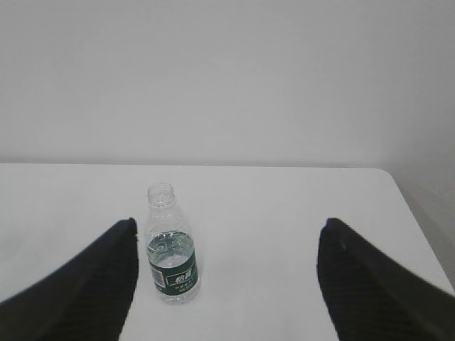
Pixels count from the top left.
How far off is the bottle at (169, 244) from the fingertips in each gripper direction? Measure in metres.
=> 0.062 m to the left, 0.190 m down and 0.234 m forward to reach the bottle at (169, 244).
